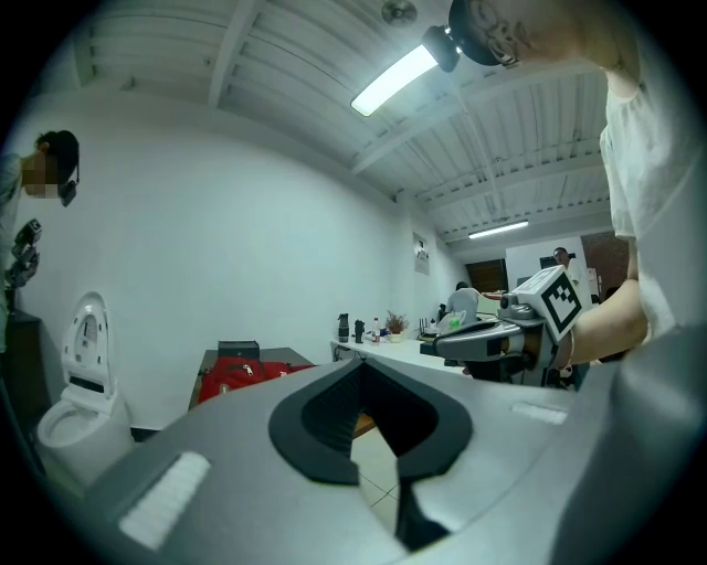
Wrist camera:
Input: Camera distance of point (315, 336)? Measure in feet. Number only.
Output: 4.5
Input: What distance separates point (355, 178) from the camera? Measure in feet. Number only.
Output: 6.3
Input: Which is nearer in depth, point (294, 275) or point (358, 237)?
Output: point (294, 275)
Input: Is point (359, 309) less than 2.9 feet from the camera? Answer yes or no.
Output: No
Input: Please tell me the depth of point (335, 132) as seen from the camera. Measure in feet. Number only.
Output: 4.9
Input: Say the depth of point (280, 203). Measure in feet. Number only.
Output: 4.1
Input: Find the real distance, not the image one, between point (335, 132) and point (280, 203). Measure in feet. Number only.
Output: 3.6
